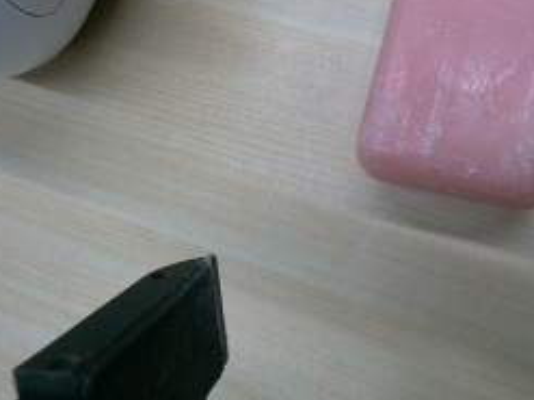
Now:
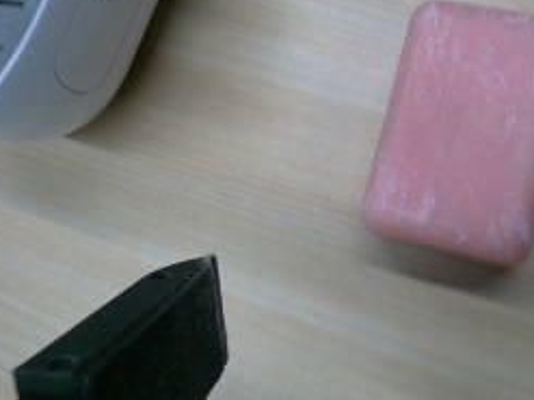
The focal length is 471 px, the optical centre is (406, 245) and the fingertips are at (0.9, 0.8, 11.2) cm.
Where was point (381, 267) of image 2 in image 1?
[380, 216]
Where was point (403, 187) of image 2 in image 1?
[404, 113]
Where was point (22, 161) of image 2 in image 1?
out of view
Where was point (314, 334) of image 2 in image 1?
[306, 292]
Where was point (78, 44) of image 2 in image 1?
out of view
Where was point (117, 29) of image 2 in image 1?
out of view
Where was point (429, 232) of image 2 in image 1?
[434, 164]
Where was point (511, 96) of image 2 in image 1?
[526, 8]
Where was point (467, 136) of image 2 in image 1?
[475, 54]
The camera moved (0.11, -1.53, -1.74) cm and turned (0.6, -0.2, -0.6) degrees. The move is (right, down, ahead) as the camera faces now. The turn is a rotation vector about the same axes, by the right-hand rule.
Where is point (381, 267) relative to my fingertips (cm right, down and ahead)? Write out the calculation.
In image 1: (380, 216)
Lens distortion: small
With the camera's turn undone = (380, 216) rotated by (-0.6, 0.2, 0.6) degrees = (382, 221)
Shift in y = 221 − 267 = -46 px
Pixels from centre = 221 − 245 = -24 px
Depth = (focal length × move down − pixels from centre × move ahead) ÷ shift = (471 × (-1.53) − (-24) × (-1.74)) ÷ (-46) = (-720.63 − 41.76) ÷ (-46) = -762.39 ÷ (-46) = 16.6 cm
Right of the camera = (x − centre x) × depth ÷ focal length = (381 − 406) × 16.6 ÷ 471 = -0.9 cm
Down from the camera = (y − centre y) × depth ÷ focal length = (267 − 245) × 16.6 ÷ 471 = 0.8 cm
Offset = (right, down, depth) − fingertips = (-0.9, 0.8, 16.6) − (0.9, 0.8, 11.2) = (-1.8, 0.0, 5.4) cm
Between the fingers? no
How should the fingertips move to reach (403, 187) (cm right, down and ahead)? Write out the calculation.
In image 1: (404, 113)
Lens distortion: small
With the camera's turn undone = (404, 113) rotated by (-0.6, 0.2, 0.6) degrees = (407, 118)
Shift in y = 118 − 187 = -69 px
Pixels from centre = 118 − 245 = -127 px
Depth = (focal length × move down − pixels from centre × move ahead) ÷ shift = (471 × (-1.53) − (-127) × (-1.74)) ÷ (-69) = (-720.63 − 220.98) ÷ (-69) = -941.61 ÷ (-69) = 13.6 cm
Right of the camera = (x − centre x) × depth ÷ focal length = (403 − 406) × 13.6 ÷ 471 = -0.1 cm
Down from the camera = (y − centre y) × depth ÷ focal length = (187 − 245) × 13.6 ÷ 471 = -1.7 cm
Offset = (right, down, depth) − fingertips = (-0.1, -1.7, 13.6) − (0.9, 0.8, 11.2) = (-1.0, -2.5, 2.4) cm
Between the fingers? no
